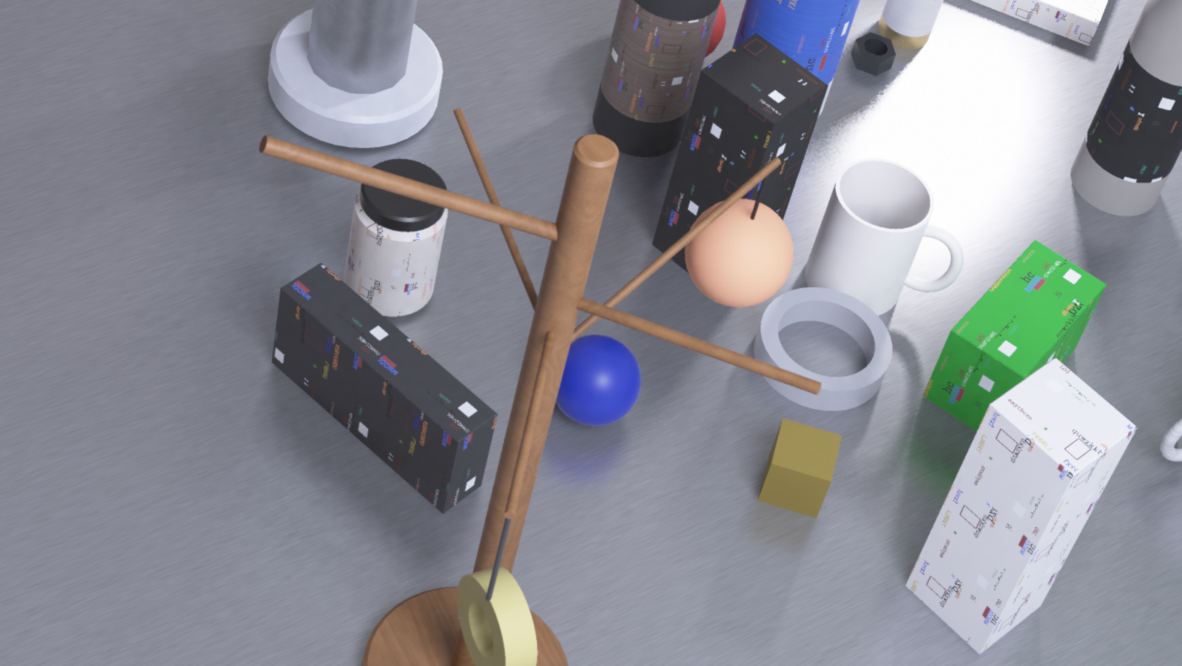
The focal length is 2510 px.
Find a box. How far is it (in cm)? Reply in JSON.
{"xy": [382, 387], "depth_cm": 173.8}
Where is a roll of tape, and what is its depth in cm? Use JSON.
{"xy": [836, 315], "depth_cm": 194.1}
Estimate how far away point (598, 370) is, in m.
1.795
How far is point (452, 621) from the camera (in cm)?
169.4
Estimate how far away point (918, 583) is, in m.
1.784
